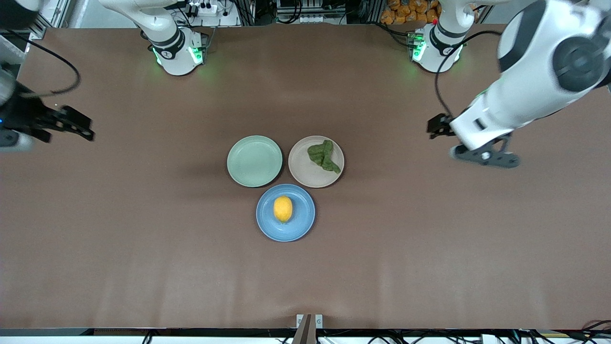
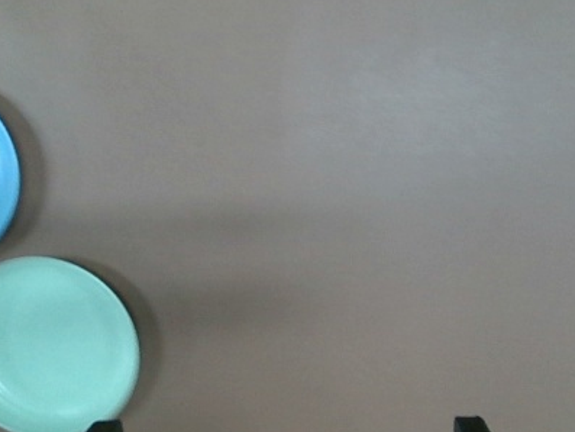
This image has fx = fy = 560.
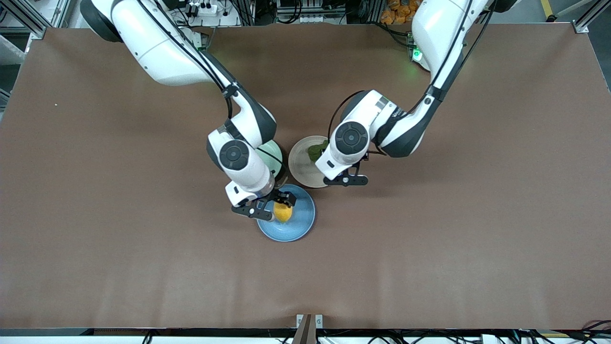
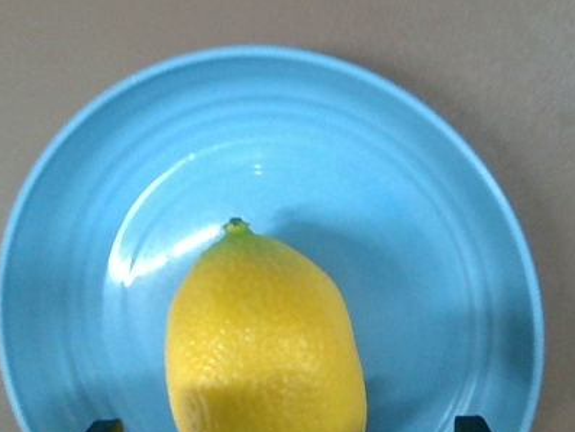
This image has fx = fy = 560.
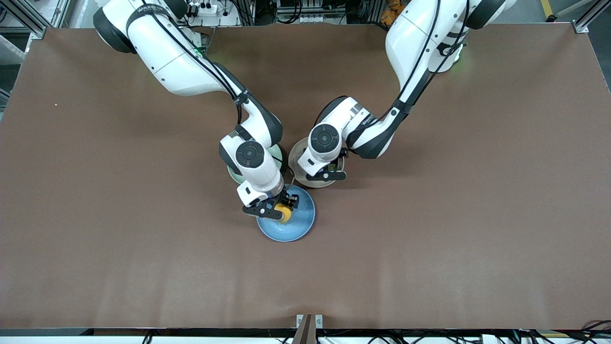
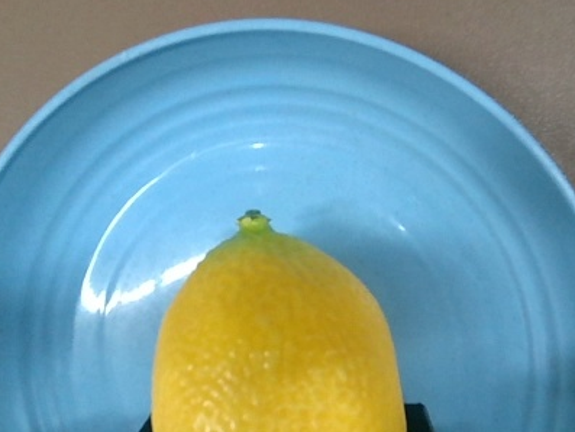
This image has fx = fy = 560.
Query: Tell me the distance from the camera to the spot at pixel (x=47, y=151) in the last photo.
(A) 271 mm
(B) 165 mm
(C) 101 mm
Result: B
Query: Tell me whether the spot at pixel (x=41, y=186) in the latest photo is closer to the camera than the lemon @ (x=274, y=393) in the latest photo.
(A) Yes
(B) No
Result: B
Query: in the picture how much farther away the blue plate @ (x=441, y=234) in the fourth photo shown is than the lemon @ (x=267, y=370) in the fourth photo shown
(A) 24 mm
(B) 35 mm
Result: B
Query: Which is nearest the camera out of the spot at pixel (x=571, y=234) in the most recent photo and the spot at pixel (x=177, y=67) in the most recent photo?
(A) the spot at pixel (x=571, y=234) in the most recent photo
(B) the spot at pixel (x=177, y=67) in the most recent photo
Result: A
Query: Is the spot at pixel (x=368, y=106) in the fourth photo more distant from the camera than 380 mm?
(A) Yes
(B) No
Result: B
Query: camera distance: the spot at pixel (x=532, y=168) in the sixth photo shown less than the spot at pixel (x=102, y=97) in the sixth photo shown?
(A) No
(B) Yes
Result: B
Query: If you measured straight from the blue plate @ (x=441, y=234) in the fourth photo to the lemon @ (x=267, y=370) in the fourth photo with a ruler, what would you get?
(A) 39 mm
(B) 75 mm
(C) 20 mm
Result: B
